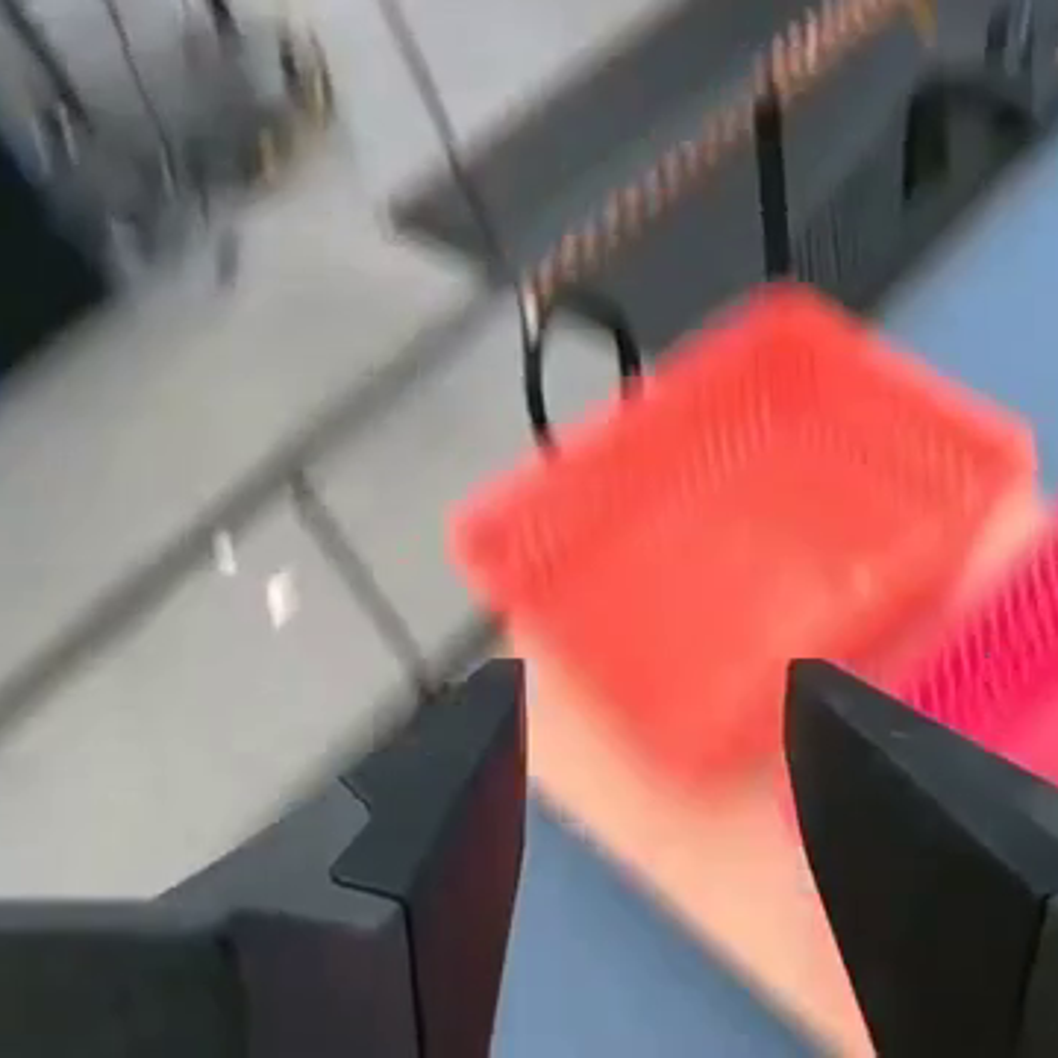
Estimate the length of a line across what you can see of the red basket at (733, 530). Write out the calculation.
Real size ≈ 11.4 cm
Opposite edges: (635, 396), (874, 639)
Size in pixels = √((874 − 635)² + (639 − 396)²) = 341 px
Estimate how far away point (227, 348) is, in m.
1.95
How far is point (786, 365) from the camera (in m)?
0.35
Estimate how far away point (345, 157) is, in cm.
227.9
